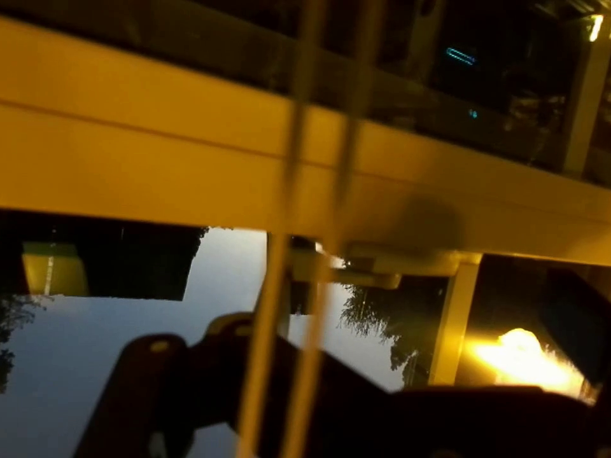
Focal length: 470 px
the point at column 131, row 102 range from camera: 9.3cm.
3D dist the point at column 331, row 147 to the point at column 186, row 122: 3.6cm.
camera-to-point at column 86, row 137 distance: 9.1cm.
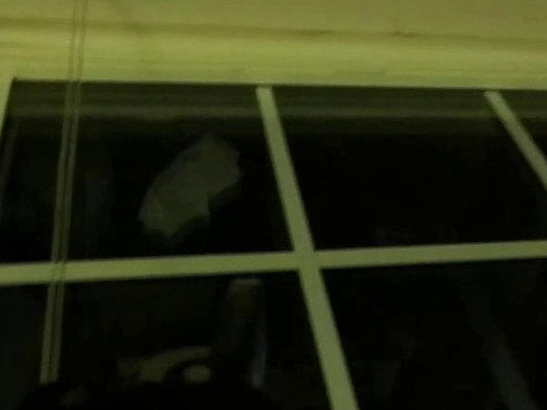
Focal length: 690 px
the point at column 456, row 277 range from camera: 56.0cm.
3D dist the point at column 70, row 343 to the point at column 99, row 104: 28.0cm.
camera-to-point at column 326, row 361 distance: 48.4cm.
